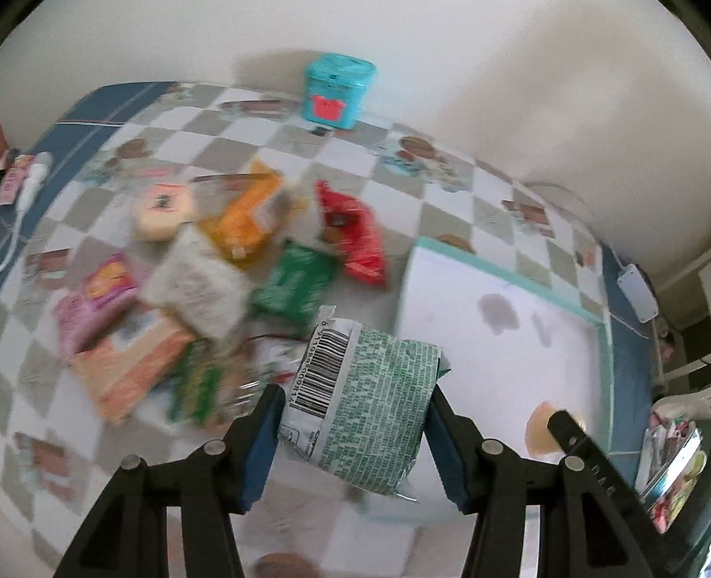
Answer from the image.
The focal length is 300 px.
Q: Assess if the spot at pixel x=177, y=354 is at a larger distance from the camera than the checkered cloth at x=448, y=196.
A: No.
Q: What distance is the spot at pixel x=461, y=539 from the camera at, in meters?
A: Roughly 0.172 m.
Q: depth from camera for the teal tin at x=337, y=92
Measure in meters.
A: Roughly 0.302 m.
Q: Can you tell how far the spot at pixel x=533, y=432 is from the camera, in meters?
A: Roughly 0.170 m.
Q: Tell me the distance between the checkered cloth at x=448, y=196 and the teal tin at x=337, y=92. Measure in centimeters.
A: Roughly 18.7 cm.
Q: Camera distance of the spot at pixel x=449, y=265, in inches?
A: Roughly 10.9 in.
